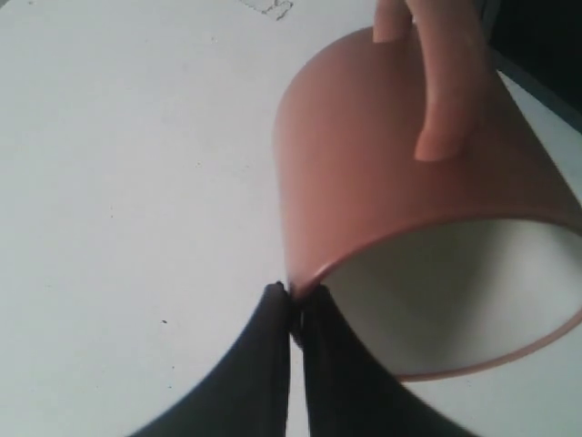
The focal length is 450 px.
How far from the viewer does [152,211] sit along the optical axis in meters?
0.398

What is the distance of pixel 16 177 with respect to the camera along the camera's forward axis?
448 millimetres

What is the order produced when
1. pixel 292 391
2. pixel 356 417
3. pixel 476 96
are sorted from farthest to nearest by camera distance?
pixel 292 391, pixel 476 96, pixel 356 417

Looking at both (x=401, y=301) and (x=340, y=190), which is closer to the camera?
(x=340, y=190)

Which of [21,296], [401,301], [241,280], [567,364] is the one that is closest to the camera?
[401,301]

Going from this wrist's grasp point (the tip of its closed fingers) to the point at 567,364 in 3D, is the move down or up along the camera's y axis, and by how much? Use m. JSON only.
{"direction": "down", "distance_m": 0.074}

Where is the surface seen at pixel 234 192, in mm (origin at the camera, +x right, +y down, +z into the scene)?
(-47, -5, 381)

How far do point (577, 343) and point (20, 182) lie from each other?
19.21 inches

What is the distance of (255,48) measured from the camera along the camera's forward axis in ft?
1.334

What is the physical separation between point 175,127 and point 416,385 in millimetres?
290

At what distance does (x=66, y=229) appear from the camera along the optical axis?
417mm

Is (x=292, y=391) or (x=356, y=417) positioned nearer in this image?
(x=356, y=417)

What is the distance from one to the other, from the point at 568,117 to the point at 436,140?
0.279m

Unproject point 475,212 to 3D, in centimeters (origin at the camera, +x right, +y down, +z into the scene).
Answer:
(3.7, 0.3, 9.0)

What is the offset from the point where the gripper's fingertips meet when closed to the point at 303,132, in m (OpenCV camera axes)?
(0.002, -0.051, 0.007)

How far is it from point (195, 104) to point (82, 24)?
0.170 meters

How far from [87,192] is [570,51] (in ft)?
1.346

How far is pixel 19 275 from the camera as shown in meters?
0.421

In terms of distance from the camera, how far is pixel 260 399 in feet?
0.224

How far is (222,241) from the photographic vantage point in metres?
0.374

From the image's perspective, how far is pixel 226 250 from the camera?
37.1 cm

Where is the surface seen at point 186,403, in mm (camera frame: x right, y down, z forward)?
(-15, 30, 67)

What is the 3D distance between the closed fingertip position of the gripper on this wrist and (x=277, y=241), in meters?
0.242

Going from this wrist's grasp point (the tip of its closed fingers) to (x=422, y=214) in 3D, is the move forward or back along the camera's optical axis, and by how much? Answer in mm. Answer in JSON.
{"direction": "back", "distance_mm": 29}

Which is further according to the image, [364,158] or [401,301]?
[401,301]

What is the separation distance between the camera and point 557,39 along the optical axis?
32.0cm
